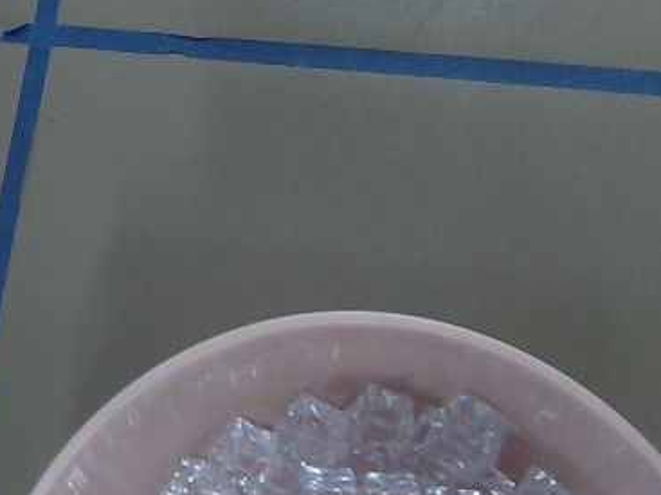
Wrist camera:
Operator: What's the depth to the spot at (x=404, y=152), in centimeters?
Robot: 33.3cm
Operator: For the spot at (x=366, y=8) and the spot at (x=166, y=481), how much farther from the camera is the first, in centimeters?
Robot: 5.8cm
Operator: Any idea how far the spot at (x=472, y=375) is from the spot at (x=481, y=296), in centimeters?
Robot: 8.1cm
